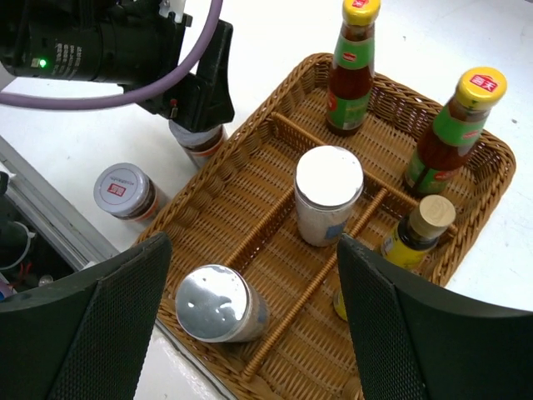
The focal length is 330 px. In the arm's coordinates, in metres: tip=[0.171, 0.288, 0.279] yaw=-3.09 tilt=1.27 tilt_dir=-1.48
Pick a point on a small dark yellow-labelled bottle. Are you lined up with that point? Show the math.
Small dark yellow-labelled bottle: at (416, 229)
Spot straight below the gripper: (287, 299)
Offset right in the image: about 0.116 m
Offset up in the image: about 0.042 m
Image right, in the arm's axes = (cos(yaw), sin(yaw)) = (cos(-3.09), sin(-3.09)) = (-0.999, -0.052)
Image up, in the arm's axes = (-sin(yaw), cos(yaw)) = (0.052, -0.999)
Move = offset right * image right + offset up * image up = 0.116 * (-0.999, -0.052) + 0.042 * (0.052, -0.999) = (-0.114, -0.048) m
New position = tip + move = (0.171, 0.288) + (-0.114, -0.048) = (0.057, 0.240) m
Length of the move = sqrt((-0.114)^2 + (-0.048)^2) = 0.124 m
Lined up (within 0.02 m)? 0.124 >= 0.02, so no
